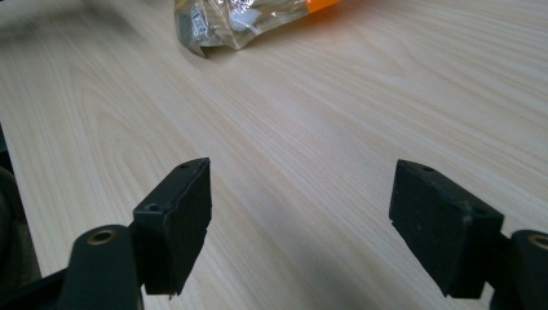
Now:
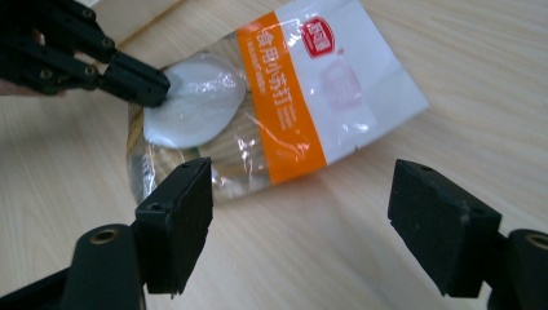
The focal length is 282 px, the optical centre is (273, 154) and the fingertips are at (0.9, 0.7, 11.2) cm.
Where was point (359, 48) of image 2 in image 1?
out of view
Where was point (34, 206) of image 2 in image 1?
[81, 65]
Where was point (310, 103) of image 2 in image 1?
out of view
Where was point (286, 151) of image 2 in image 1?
out of view
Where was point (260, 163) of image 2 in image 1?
[299, 1]
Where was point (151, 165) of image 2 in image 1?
[202, 13]
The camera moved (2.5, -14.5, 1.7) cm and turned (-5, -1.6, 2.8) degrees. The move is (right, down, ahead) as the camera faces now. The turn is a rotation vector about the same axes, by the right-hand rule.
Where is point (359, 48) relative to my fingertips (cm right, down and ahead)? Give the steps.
In image 1: out of view, so can't triangulate
Depth ≈ 19.3 cm
Right of the camera = (x − centre x) × depth ÷ focal length = (359 − 273) × 19.3 ÷ 282 = 5.9 cm
Down from the camera = (y − centre y) × depth ÷ focal length = (48 − 154) × 19.3 ÷ 282 = -7.3 cm
Offset = (right, down, depth) − fingertips = (5.9, -7.3, 19.3) − (0.9, 0.7, 11.2) = (5.0, -8.0, 8.1) cm
Would closing now pinch that exact spot? no
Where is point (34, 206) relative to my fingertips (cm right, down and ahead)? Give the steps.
In image 1: (81, 65)
Lens distortion: small
Corrected for the turn = (81, 65) rotated by (5, 1.6, -2.8) degrees = (82, 49)
Parallax in y = 49 − 206 = -157 px
Pixels from centre = 49 − 154 = -105 px
Depth = (focal length × move down − pixels from centre × move ahead) ÷ parallax = (282 × (-14.5) − (-105) × 1.7) ÷ (-157) = (-4089 − (-178.5)) ÷ (-157) = -3910.5 ÷ (-157) = 24.9 cm
Right of the camera ≈ -21.4 cm
Down from the camera ≈ 4.6 cm
Offset = (right, down, depth) − fingertips = (-21.4, 4.6, 24.9) − (0.9, 0.7, 11.2) = (-22.3, 3.9, 13.7) cm
Would closing now pinch that exact spot? no
